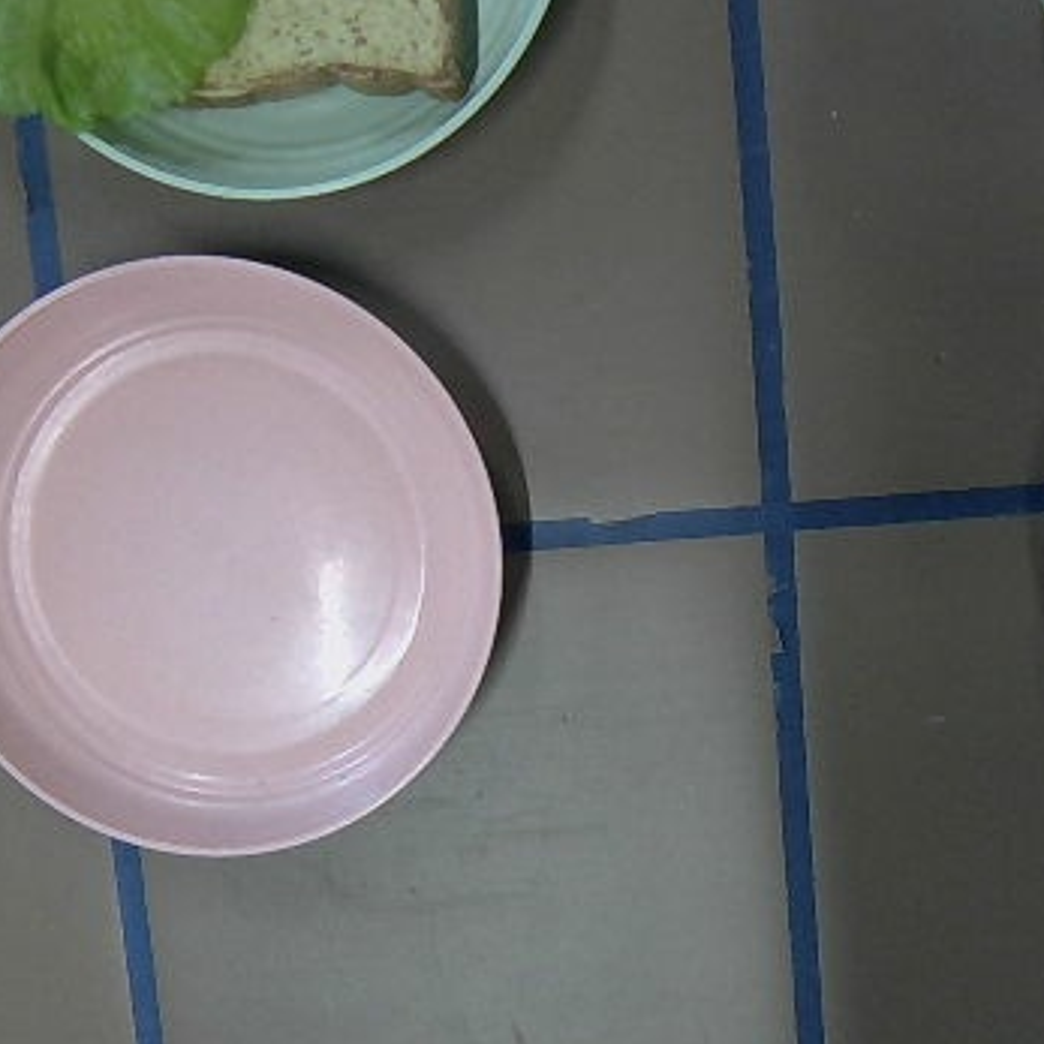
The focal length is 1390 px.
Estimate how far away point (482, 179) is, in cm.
46.9
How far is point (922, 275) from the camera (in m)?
0.467
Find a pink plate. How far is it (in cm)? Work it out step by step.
Location: (206, 543)
Edges: (206, 257), (206, 852)
Size in the image = 852 − 257 = 595 px
Real size ≈ 20.1 cm
Distance = focal length × real size ÷ size in the image = 1390 × 20.1 ÷ 595 = 47.0 cm
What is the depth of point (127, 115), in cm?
44.4
